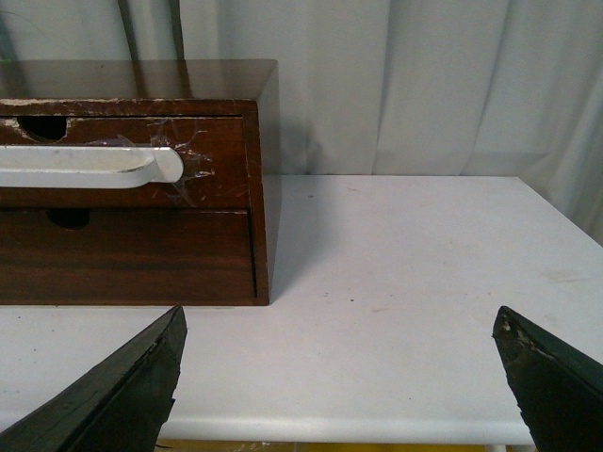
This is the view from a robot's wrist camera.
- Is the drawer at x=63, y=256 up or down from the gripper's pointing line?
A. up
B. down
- B
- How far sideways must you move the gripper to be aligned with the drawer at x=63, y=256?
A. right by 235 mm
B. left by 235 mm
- B
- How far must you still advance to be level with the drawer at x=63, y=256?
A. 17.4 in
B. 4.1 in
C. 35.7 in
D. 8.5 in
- D
